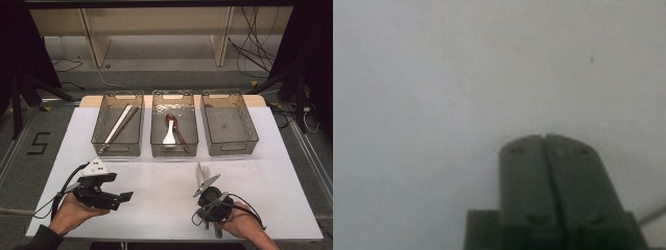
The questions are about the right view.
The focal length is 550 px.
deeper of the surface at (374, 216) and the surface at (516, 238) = The surface at (374, 216).
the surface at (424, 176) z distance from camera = 11.2 centimetres.
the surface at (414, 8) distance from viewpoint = 11.6 centimetres.
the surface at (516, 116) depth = 11.2 centimetres.
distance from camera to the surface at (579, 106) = 11.1 centimetres.
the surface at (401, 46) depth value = 11.6 centimetres.
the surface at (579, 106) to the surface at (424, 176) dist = 3.5 centimetres.
